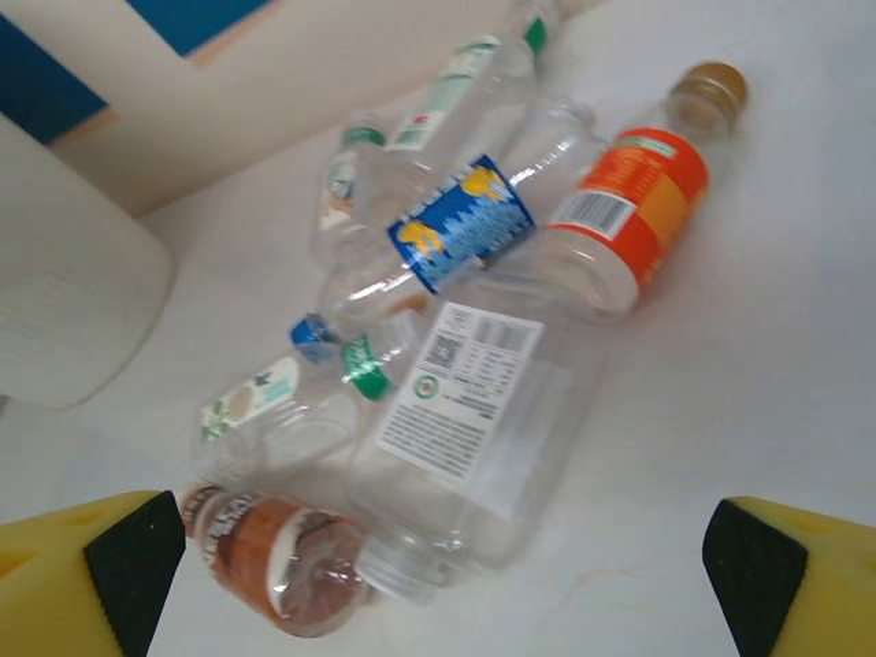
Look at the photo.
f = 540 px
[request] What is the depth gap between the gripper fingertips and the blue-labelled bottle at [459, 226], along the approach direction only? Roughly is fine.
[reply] 241 millimeters.
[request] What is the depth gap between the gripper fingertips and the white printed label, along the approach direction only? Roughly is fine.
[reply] 137 millimeters.
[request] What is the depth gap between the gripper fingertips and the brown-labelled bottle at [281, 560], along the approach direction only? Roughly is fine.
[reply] 102 millimeters.
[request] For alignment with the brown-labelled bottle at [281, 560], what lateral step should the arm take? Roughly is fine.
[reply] 73 millimeters left.
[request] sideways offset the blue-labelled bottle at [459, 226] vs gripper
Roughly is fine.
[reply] 10 millimeters right.
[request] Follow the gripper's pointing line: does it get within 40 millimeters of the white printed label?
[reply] Nope.
